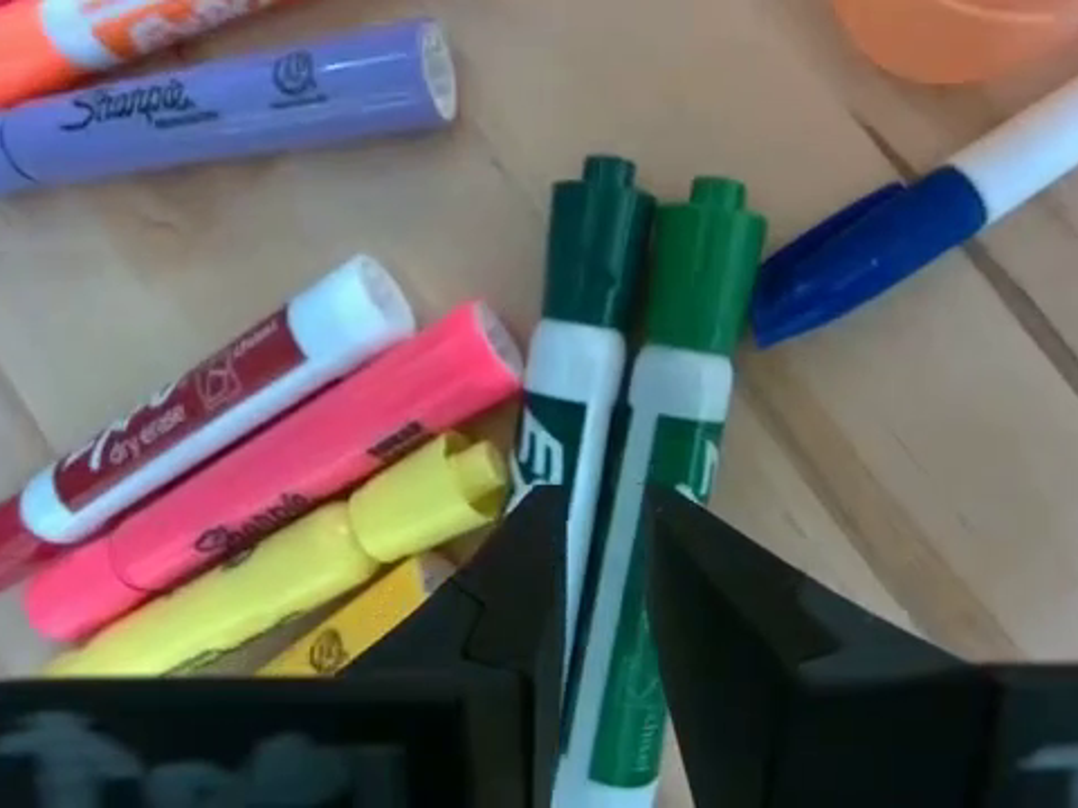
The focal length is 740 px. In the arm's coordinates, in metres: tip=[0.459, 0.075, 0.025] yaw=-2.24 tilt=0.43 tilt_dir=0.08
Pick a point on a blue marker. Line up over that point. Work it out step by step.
Blue marker: at (888, 225)
Going straight down, the gripper lands at: (633, 514)
Error right in the picture ≈ 0.038 m
Error up in the picture ≈ 0.047 m
Picture right, in the arm's axes = (cos(yaw), sin(yaw)) = (cos(-2.24), sin(-2.24)) = (-0.620, -0.784)
Picture up, in the arm's axes = (-sin(yaw), cos(yaw)) = (0.784, -0.620)
Move = error right * picture right + error up * picture up = 0.038 * (-0.620, -0.784) + 0.047 * (0.784, -0.620) = (0.013, -0.059) m
Target = tip + move = (0.459, 0.075) + (0.013, -0.059) = (0.472, 0.016) m
Distance to move = sqrt(0.013^2 + (-0.059)^2) = 0.060 m
Lined up before moving (within 0.02 m)? 0.060 >= 0.02, so no
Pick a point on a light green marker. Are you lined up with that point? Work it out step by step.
Light green marker: at (697, 315)
Going straight down, the gripper lands at: (633, 514)
Error right in the picture ≈ 0.010 m
Error up in the picture ≈ 0.033 m
Picture right, in the arm's axes = (cos(yaw), sin(yaw)) = (cos(-2.24), sin(-2.24)) = (-0.620, -0.784)
Picture up, in the arm's axes = (-sin(yaw), cos(yaw)) = (0.784, -0.620)
Move = error right * picture right + error up * picture up = 0.010 * (-0.620, -0.784) + 0.033 * (0.784, -0.620) = (0.020, -0.028) m
Target = tip + move = (0.459, 0.075) + (0.020, -0.028) = (0.479, 0.047) m
Distance to move = sqrt(0.020^2 + (-0.028)^2) = 0.034 m
Lined up (within 0.02 m)? 0.034 >= 0.02, so no
